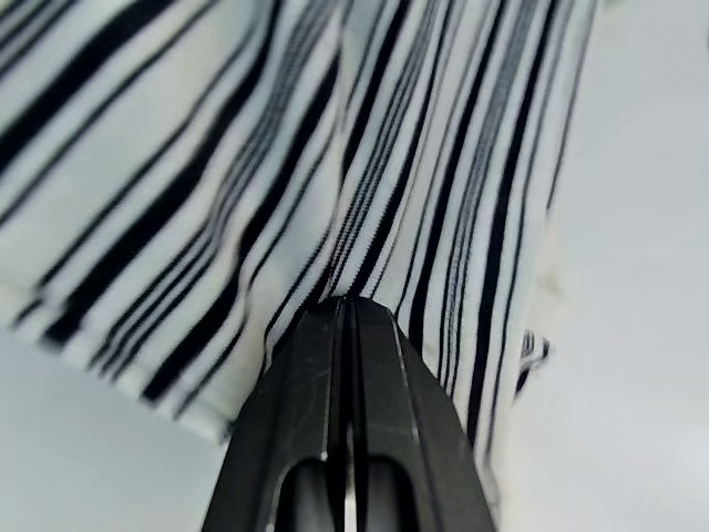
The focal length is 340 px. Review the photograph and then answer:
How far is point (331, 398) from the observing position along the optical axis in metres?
0.061

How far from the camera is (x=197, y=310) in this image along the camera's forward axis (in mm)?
81

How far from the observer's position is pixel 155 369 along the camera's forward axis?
0.268ft

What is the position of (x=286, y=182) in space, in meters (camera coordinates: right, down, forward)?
(-0.017, -0.026, 0.085)

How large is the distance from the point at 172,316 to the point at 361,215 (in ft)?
0.178

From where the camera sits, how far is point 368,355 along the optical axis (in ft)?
0.218

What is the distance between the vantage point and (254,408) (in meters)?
0.060

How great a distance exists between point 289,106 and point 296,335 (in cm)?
5.5

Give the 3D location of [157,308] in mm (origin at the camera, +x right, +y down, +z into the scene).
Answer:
(-46, 5, 79)

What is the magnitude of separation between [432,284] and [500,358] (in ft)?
0.117

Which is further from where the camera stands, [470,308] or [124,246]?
[470,308]

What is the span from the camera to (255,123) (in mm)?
81

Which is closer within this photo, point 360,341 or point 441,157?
point 360,341

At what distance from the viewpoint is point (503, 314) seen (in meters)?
0.111

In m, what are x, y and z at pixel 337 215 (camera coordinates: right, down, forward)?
(-0.004, -0.019, 0.090)

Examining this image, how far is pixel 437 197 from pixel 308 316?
5.6cm

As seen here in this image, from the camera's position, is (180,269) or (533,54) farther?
(533,54)

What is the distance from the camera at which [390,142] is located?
0.094m

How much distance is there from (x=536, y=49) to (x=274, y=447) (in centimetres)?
13.8

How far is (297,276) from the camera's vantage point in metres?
0.090
